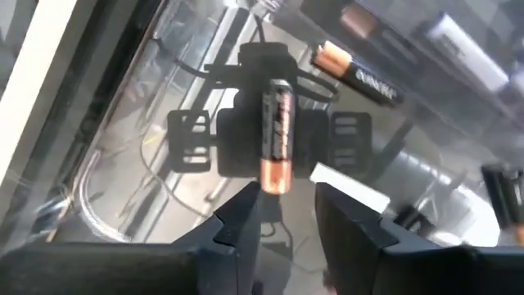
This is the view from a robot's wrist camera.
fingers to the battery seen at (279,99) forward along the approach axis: 2 centimeters
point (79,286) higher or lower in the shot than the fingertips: lower
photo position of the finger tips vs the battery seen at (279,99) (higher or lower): lower
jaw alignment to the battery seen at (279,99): 0 centimeters left / 4 centimeters up
